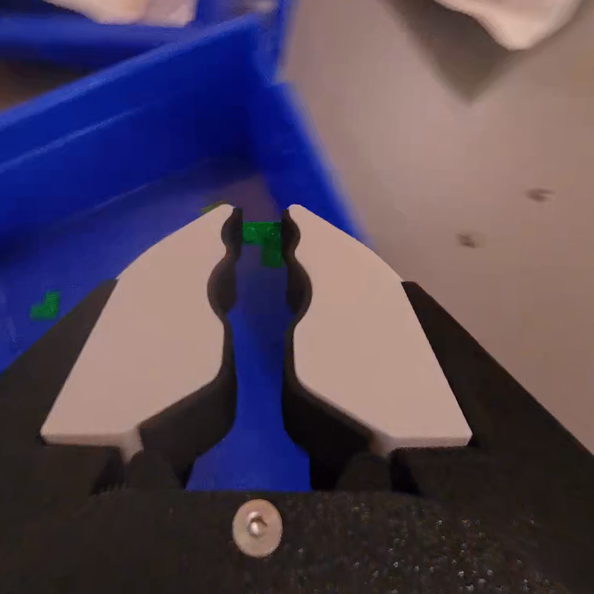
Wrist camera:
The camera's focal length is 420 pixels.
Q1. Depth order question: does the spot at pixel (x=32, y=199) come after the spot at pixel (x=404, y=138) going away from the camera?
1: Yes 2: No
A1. 2: No

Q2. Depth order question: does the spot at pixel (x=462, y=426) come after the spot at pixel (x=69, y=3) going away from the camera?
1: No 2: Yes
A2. 1: No

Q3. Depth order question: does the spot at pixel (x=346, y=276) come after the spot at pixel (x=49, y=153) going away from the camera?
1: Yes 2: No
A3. 2: No

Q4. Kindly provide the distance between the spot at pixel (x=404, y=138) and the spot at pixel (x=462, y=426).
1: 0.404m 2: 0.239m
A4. 2: 0.239m

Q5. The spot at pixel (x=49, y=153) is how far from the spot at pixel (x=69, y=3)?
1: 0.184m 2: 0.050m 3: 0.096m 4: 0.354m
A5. 3: 0.096m

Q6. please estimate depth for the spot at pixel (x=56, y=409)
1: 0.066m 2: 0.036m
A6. 1: 0.066m

